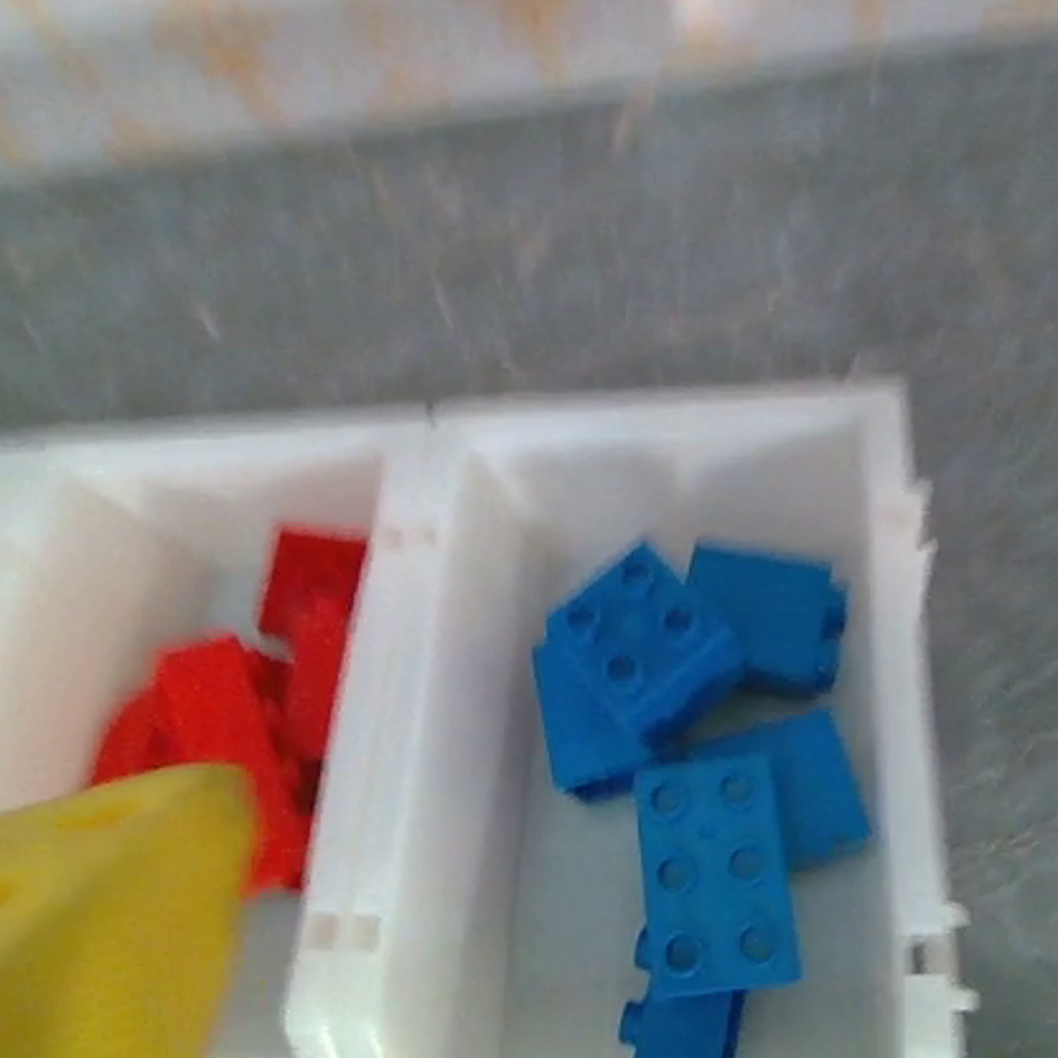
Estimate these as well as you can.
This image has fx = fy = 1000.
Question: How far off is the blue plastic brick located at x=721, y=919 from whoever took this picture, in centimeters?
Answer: about 22.0 cm

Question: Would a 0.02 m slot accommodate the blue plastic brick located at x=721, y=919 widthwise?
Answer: nope

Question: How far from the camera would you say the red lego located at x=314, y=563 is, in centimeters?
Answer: about 30.1 cm

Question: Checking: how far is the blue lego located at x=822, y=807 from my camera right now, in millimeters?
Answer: about 241 mm

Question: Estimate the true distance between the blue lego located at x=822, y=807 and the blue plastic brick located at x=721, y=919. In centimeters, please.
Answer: about 3.7 cm

